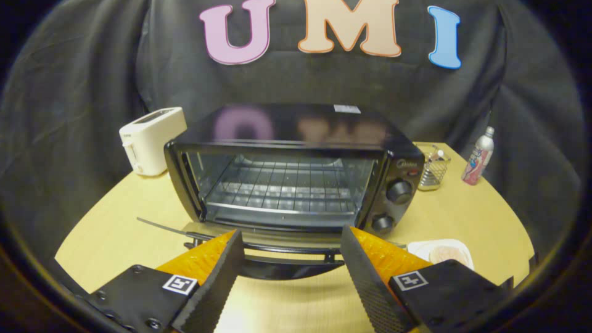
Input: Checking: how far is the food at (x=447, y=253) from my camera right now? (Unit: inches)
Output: About 9.8 in
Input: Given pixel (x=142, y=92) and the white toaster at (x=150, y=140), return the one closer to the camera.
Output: The white toaster at (x=150, y=140)
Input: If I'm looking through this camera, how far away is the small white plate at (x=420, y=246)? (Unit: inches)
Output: About 11.1 in
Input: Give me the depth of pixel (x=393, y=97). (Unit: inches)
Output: About 24.0 in
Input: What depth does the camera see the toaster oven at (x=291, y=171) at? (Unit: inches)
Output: About 16.7 in
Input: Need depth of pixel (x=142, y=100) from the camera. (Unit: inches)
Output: About 26.5 in
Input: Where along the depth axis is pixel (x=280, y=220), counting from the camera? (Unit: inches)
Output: About 12.5 in
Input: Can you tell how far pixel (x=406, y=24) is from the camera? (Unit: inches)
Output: About 17.0 in
